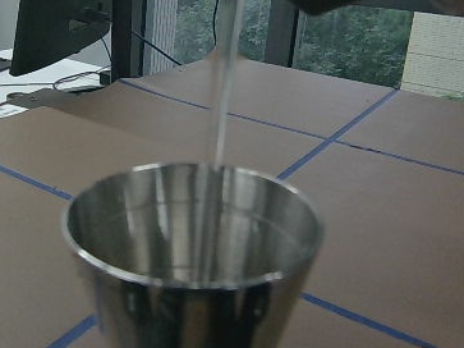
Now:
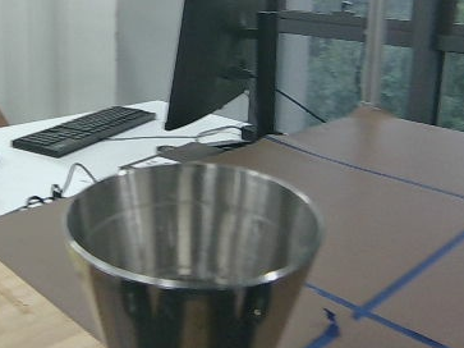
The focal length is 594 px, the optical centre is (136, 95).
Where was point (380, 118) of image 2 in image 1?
[232, 60]
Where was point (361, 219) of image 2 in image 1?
[202, 159]
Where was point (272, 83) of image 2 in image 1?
[129, 27]
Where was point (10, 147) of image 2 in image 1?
out of view
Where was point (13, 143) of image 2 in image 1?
out of view
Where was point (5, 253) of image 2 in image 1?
out of view
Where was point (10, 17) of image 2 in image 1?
out of view
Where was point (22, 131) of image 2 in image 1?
out of view
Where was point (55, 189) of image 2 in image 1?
out of view
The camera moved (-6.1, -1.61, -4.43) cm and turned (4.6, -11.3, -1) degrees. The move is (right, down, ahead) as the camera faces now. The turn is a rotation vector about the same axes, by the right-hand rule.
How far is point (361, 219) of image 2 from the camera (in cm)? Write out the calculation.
In image 1: (202, 159)
Lens distortion: small
Corrected for the turn = (202, 159) rotated by (-4.6, 11.3, 1) degrees = (325, 214)
Parallax in x = 325 - 361 = -36 px
Pixels from centre = 325 - 136 = 189 px
Depth = (focal length · move right - pixels from centre · move ahead) / parallax = (594 · (-6.1) - 189 · (-4.43)) / (-36) = (-3623.4 - (-837.27)) / (-36) = -2786.13 / (-36) = 77.4 cm
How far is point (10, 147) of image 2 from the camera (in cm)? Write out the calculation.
In image 1: out of view, so can't triangulate
Estimated depth ≈ 136.8 cm
